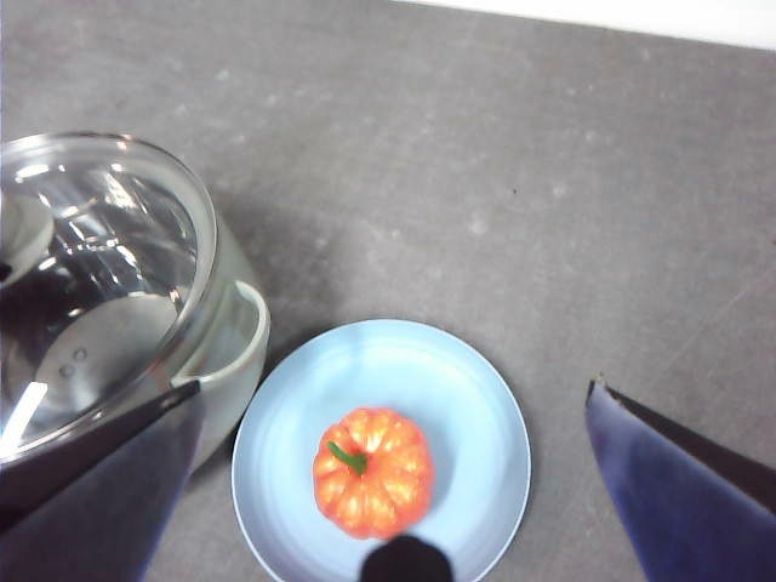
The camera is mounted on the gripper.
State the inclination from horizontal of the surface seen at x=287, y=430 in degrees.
roughly 16°

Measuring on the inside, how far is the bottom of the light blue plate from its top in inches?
roughly 0.9 inches

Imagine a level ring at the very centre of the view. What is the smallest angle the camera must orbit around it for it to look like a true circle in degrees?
roughly 33°

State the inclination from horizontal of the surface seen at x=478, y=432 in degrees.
roughly 10°

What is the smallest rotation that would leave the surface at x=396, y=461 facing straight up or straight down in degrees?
roughly 3°

